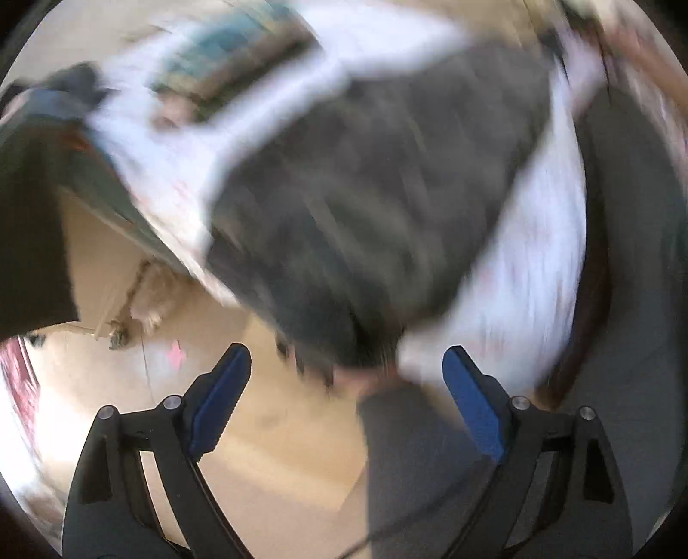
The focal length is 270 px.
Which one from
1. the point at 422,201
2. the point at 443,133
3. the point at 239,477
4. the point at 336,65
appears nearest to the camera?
the point at 422,201

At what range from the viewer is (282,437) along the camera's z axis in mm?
491

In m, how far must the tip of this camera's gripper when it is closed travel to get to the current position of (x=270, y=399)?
0.479

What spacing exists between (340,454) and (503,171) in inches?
23.68

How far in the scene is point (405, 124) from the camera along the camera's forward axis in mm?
290

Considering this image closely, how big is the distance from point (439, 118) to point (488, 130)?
0.079 meters

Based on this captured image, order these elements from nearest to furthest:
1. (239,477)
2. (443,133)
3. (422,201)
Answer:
(422,201) < (443,133) < (239,477)

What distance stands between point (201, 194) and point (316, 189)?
0.461ft

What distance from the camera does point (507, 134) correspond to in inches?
11.82

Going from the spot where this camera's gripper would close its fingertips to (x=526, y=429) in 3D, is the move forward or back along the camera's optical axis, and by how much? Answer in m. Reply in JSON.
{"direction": "back", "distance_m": 0.076}

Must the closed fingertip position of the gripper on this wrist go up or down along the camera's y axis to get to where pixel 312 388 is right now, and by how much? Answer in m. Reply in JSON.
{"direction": "down", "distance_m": 0.203}

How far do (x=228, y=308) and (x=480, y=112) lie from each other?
73.4 centimetres

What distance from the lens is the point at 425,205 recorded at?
244mm

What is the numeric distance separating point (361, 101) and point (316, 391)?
53.7 centimetres

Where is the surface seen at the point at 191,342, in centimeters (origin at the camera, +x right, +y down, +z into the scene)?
(-44.5, 19.4, 65.7)

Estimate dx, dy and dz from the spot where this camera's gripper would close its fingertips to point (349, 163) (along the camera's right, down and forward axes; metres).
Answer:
(0.005, -0.156, 0.137)

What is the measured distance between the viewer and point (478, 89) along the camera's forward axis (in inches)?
13.23

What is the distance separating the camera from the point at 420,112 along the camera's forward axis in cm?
30.0

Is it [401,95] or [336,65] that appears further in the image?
[336,65]

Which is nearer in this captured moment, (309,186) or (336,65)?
(309,186)

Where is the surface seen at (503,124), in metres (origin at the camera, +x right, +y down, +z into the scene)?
(0.248, -0.237, 0.309)

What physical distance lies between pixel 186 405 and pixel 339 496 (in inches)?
24.04

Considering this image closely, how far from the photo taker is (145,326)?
1.970 feet

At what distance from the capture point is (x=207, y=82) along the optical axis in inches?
11.00

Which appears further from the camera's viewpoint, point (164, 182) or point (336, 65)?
point (336, 65)

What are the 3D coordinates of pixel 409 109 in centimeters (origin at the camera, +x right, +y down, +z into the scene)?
(8.6, -22.5, 29.9)

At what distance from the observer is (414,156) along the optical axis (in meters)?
0.273
